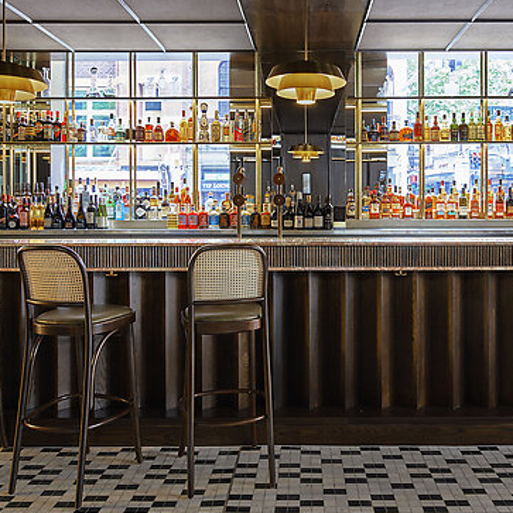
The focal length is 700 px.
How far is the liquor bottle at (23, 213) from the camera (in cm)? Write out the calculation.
Endpoints: (23, 197), (23, 229)
Actual size ≈ 31.8 cm
Size in the image = 229 − 197 = 32 px
Depth = focal length × actual size ÷ size in the image = 700 × 31.8 ÷ 32 = 695.6 cm
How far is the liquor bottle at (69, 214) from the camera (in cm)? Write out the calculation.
Endpoints: (69, 197), (70, 228)
Actual size ≈ 32.0 cm
Size in the image = √((70 − 69)² + (228 − 197)²) = 31 px
Depth = focal length × actual size ÷ size in the image = 700 × 32.0 ÷ 31 = 722.6 cm
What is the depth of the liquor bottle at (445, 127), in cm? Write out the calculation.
Endpoints: (445, 114), (445, 141)
Actual size ≈ 27.7 cm
Size in the image = 141 − 114 = 27 px
Depth = focal length × actual size ÷ size in the image = 700 × 27.7 ÷ 27 = 718.1 cm
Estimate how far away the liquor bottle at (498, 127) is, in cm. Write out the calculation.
Endpoints: (499, 110), (499, 141)
Actual size ≈ 31.5 cm
Size in the image = 141 − 110 = 31 px
Depth = focal length × actual size ÷ size in the image = 700 × 31.5 ÷ 31 = 711.3 cm
